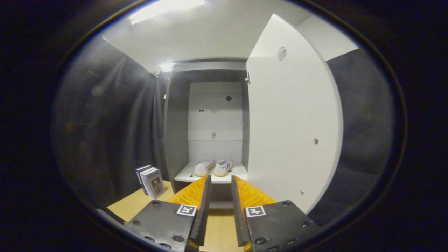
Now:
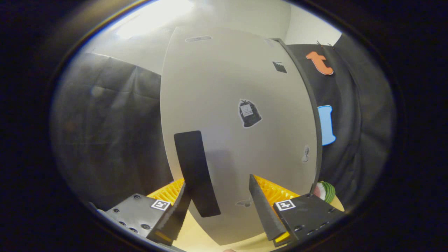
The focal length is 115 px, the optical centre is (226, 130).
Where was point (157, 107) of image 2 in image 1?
[132, 97]
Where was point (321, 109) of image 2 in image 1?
hidden
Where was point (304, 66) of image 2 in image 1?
hidden
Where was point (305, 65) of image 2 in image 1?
hidden
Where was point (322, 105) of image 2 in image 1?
hidden
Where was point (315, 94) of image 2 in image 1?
hidden
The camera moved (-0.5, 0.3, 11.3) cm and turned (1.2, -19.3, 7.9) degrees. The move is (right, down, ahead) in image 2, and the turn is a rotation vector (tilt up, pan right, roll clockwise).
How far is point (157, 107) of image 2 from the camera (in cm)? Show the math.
In image 1: (132, 97)
Lens distortion: too large to triangulate
Depth by eye ≈ 79.4 cm
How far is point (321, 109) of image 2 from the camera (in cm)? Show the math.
In image 1: hidden, so can't triangulate
Depth by eye ≈ 53.3 cm
